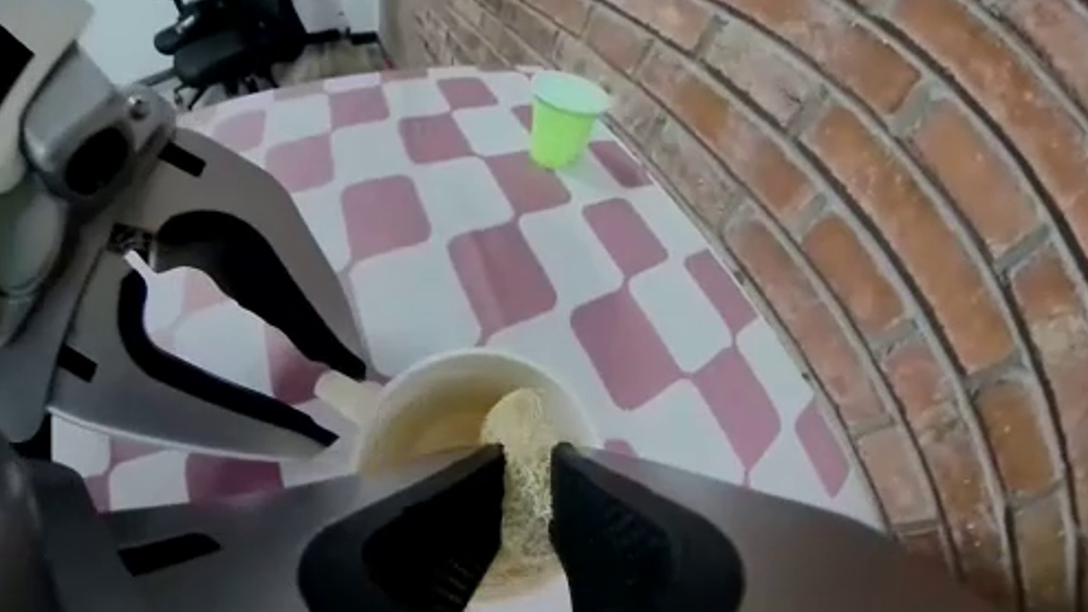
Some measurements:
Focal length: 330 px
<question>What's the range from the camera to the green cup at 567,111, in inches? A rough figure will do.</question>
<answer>11 in</answer>
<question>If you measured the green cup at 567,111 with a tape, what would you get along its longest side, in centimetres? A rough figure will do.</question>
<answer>9 cm</answer>
